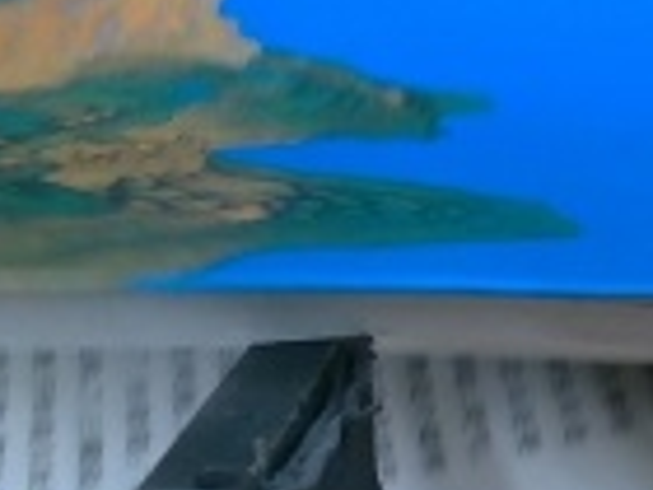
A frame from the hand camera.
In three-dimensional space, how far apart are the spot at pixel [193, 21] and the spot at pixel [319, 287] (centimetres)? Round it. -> 8
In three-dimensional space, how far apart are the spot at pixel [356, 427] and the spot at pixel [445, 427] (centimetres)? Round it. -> 7
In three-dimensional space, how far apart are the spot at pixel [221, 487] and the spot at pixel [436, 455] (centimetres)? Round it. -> 9
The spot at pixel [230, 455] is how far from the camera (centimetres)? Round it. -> 7
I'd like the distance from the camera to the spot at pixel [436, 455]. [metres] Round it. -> 0.16
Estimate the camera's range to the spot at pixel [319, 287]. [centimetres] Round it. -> 9
